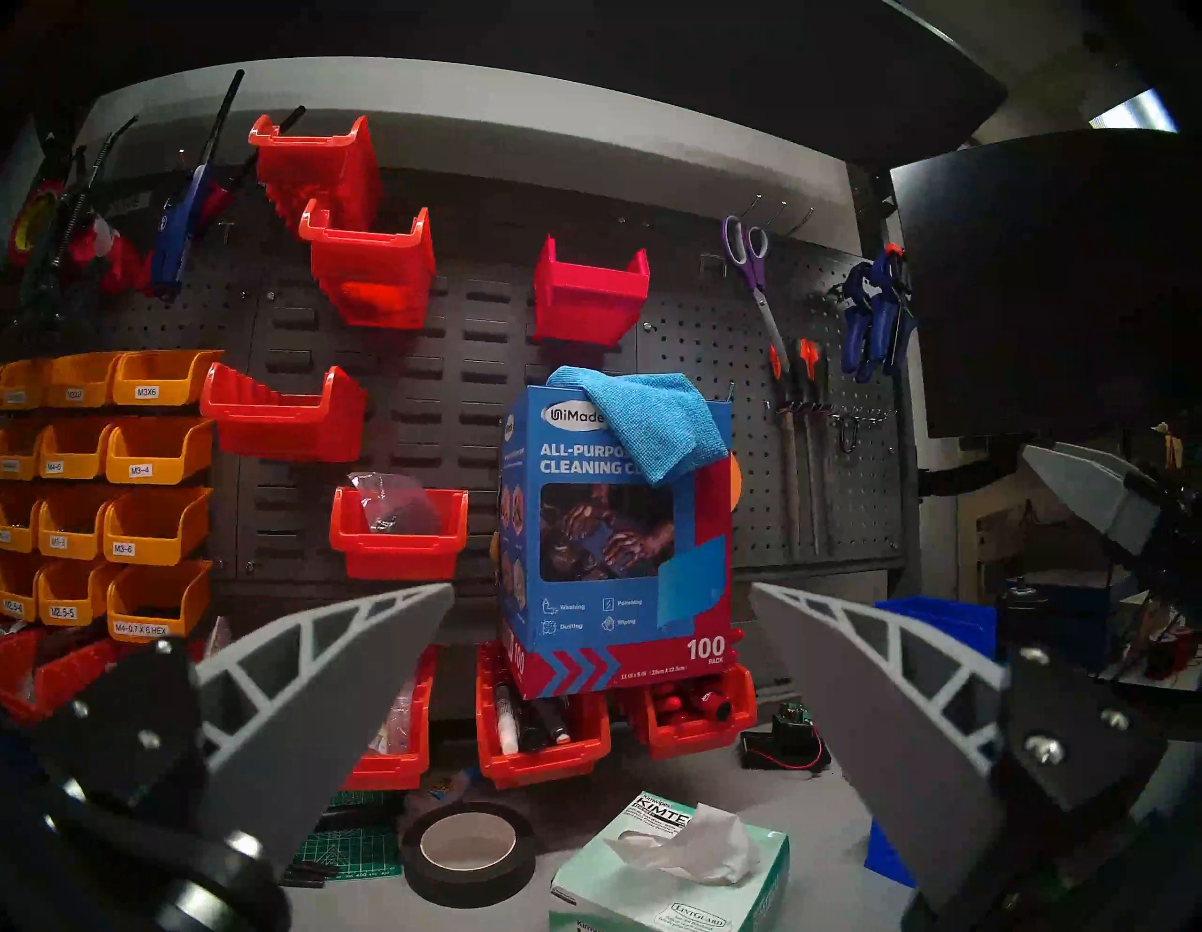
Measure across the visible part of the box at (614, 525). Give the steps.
True size ≈ 20.1 cm
Opposite edges: (612, 434), (618, 687)
Size in pixels = √((618 - 612)² + (687 - 434)²) = 253 px
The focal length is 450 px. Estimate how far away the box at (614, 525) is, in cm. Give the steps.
Depth = focal length · true size / size in pixels = 450 · 20.1 / 253 = 35.8 cm
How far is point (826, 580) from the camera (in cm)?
65.5
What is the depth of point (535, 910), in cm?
28.8
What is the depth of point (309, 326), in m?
0.481
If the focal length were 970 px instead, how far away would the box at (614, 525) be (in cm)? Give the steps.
Depth = focal length · true size / size in pixels = 970 · 20.1 / 253 = 77.1 cm
